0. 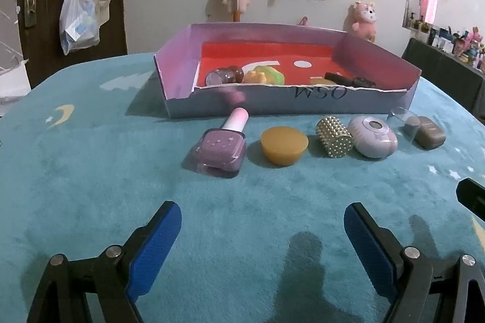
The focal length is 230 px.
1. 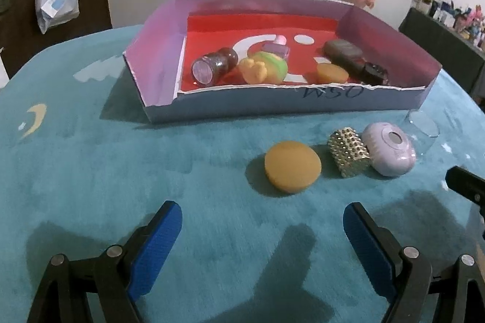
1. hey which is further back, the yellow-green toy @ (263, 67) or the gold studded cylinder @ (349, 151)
The yellow-green toy.
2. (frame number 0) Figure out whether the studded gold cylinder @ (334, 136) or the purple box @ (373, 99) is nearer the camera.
The studded gold cylinder.
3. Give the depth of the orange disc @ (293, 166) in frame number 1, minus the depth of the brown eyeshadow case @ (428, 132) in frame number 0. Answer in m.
-0.063 metres.
